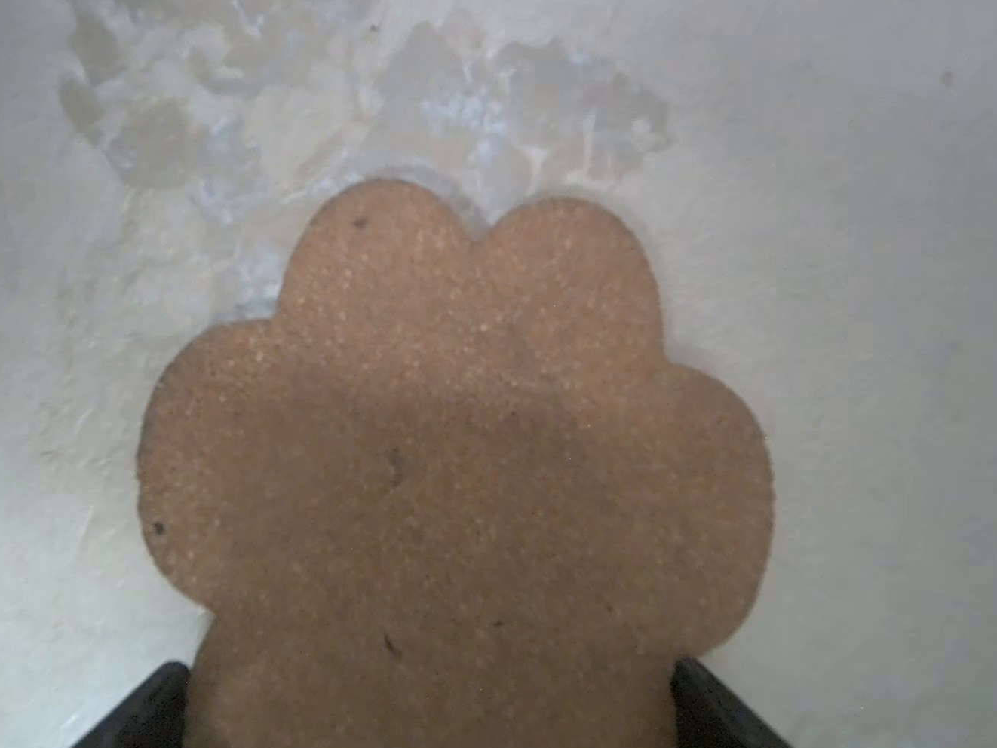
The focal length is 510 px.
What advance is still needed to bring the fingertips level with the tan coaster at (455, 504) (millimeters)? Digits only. 14
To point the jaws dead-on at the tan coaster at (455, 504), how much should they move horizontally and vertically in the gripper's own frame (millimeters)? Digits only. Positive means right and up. (6, 31)
